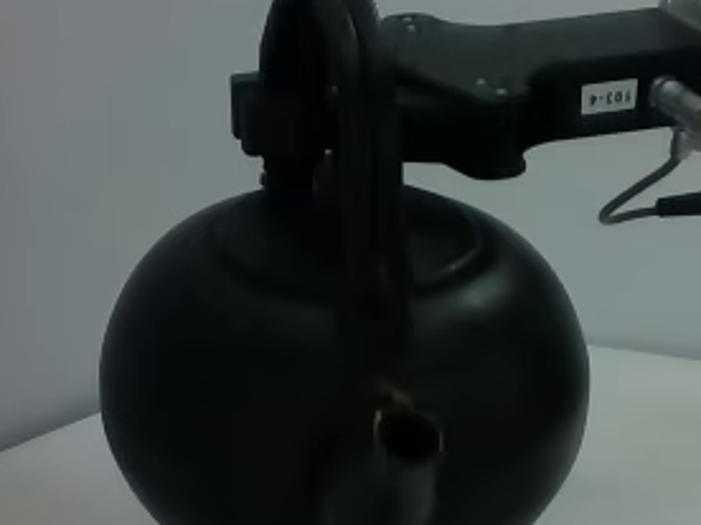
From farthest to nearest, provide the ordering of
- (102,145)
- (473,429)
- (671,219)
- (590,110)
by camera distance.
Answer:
1. (671,219)
2. (102,145)
3. (590,110)
4. (473,429)

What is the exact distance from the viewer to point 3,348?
67.8 centimetres

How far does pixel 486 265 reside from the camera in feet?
1.232

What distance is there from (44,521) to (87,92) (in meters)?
0.217

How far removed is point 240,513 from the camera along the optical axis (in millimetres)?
360

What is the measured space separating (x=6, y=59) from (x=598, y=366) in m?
0.369

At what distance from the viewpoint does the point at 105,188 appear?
73.6cm

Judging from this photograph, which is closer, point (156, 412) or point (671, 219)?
point (156, 412)

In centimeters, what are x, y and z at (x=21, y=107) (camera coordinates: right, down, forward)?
(-14.3, -6.7, 67.2)

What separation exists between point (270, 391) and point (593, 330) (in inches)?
22.58

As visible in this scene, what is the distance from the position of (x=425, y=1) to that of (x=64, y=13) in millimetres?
278

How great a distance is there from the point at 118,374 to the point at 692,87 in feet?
0.582

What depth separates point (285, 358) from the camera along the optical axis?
354mm

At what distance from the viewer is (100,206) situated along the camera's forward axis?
2.406 ft

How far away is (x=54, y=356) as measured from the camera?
2.335 feet

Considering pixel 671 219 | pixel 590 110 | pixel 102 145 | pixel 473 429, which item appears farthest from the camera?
pixel 671 219

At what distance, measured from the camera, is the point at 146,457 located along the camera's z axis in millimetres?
373

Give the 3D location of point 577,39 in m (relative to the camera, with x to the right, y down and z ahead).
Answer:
(0.062, -0.061, 0.425)

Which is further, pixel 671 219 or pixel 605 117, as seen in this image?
pixel 671 219

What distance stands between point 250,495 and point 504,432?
0.061 m

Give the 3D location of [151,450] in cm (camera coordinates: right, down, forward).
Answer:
(-4.8, 4.5, 37.0)

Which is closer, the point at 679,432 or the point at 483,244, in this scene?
the point at 483,244

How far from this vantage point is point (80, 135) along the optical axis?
0.713 m
